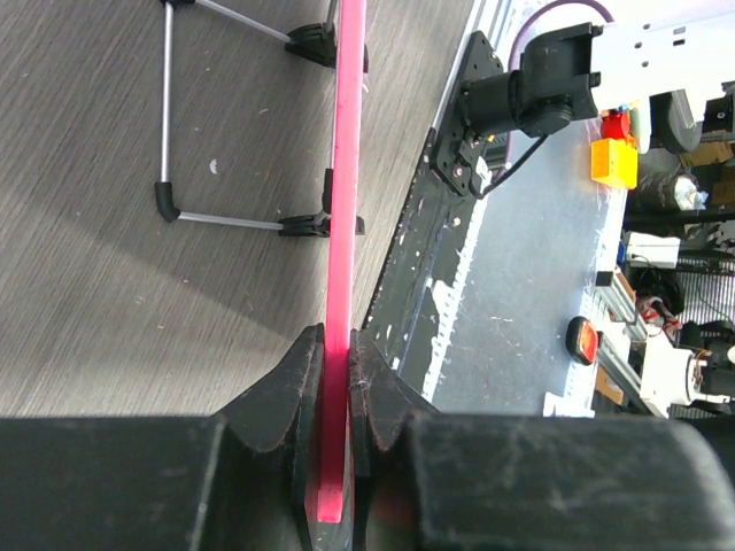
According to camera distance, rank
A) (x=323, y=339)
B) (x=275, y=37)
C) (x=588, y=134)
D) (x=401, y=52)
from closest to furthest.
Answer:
1. (x=323, y=339)
2. (x=275, y=37)
3. (x=401, y=52)
4. (x=588, y=134)

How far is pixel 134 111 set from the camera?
302 mm

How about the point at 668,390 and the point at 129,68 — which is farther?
the point at 668,390

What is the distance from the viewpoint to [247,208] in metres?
0.363

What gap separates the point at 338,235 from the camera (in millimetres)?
126

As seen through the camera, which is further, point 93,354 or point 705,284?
point 705,284

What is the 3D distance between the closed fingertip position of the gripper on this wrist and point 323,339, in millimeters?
21

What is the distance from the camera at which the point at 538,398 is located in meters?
0.719

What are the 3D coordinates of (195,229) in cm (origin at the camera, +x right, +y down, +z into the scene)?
(-11.7, -3.2, 33.2)

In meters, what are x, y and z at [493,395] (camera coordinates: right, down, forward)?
(0.156, 0.150, 0.628)

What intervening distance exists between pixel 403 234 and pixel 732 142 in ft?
10.217

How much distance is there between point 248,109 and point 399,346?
0.260 metres

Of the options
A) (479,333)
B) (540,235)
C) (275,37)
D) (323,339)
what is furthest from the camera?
(540,235)

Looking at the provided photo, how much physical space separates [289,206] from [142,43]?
0.150 m

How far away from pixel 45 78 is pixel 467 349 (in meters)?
0.476

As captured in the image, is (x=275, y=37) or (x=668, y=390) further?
(x=668, y=390)

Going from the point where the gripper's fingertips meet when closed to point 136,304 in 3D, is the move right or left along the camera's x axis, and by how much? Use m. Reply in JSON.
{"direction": "left", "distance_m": 0.134}

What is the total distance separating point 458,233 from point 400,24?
227mm

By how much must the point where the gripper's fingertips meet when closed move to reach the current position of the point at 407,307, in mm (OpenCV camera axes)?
(50, 13, 352)

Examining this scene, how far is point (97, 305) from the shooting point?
284 mm

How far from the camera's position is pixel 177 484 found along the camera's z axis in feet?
0.098

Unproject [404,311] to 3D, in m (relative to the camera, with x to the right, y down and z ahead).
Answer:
(0.036, 0.036, 0.498)

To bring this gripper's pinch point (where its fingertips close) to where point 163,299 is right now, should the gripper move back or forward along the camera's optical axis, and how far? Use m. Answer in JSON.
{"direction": "forward", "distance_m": 0.167}

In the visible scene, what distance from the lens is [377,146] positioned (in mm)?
472

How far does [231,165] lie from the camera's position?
1.160 feet

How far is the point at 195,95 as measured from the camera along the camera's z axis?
33.2 cm

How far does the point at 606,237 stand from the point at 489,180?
0.435 m
